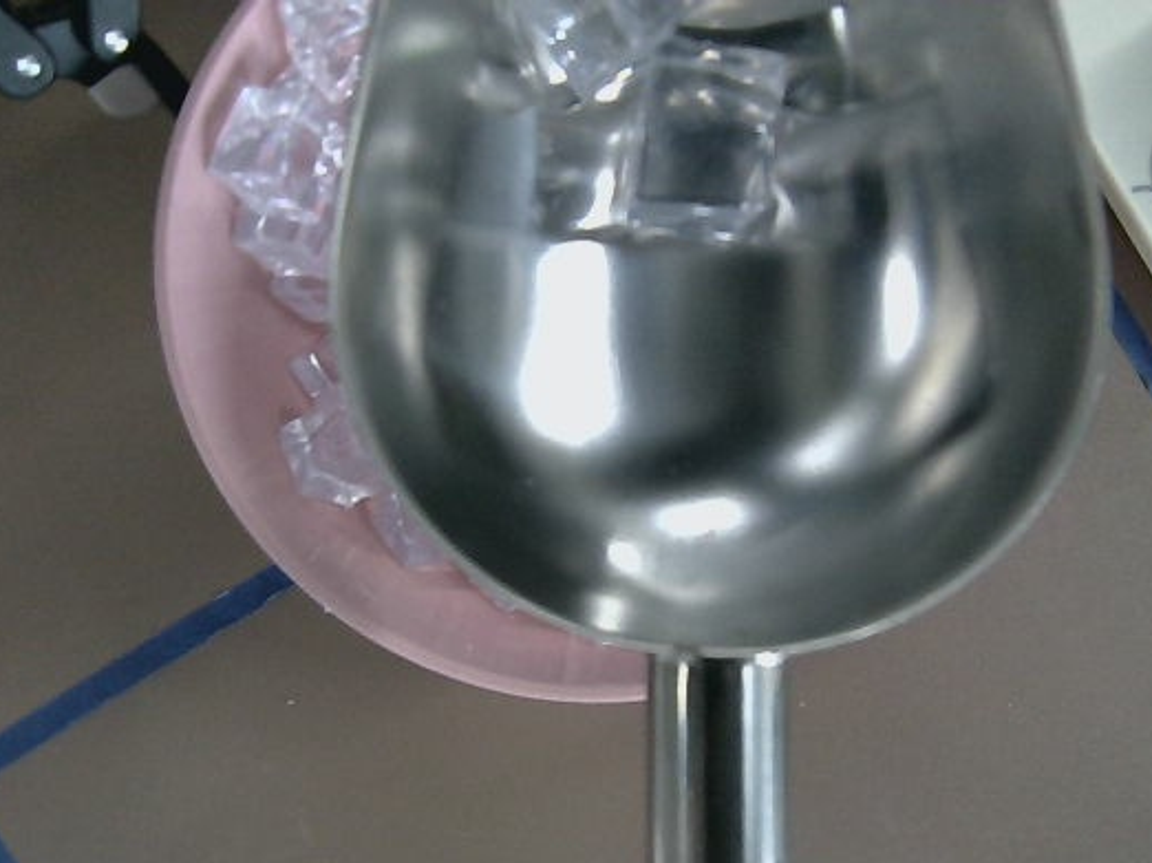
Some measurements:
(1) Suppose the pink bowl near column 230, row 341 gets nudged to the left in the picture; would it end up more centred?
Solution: no
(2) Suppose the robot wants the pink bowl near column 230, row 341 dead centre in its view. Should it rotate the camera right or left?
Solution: left
